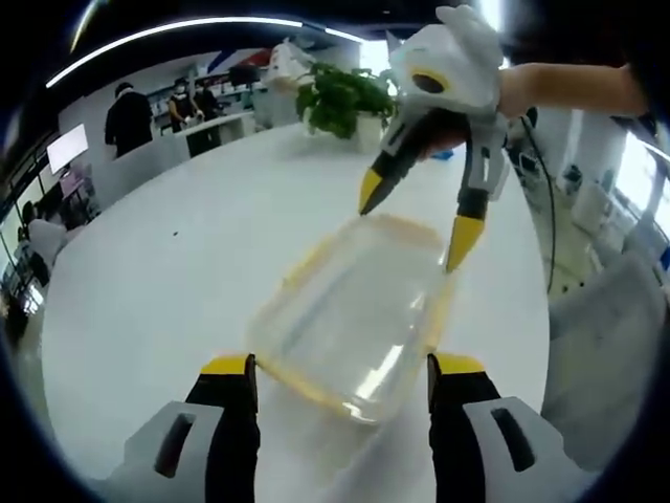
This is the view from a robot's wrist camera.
What's the spatial distance between the surface at (377, 81) and the surface at (407, 408) in centimeters? Roughly 72.4 cm.
What's the 3D distance the surface at (271, 159) to the surface at (376, 371) in centimeters? Roughly 62.8 cm.
From where this photo was taken, how far away is the surface at (236, 171) in centimeters? Roughly 54.9 cm.
Quick one: depth of the surface at (407, 408) in centimeters? Roughly 14.8 cm.
Depth of the surface at (377, 81) from the viewer in centimeters? Roughly 50.5 cm.
Could you estimate how far the surface at (376, 371) is from the camera in centimeters? Roughly 14.6 cm.
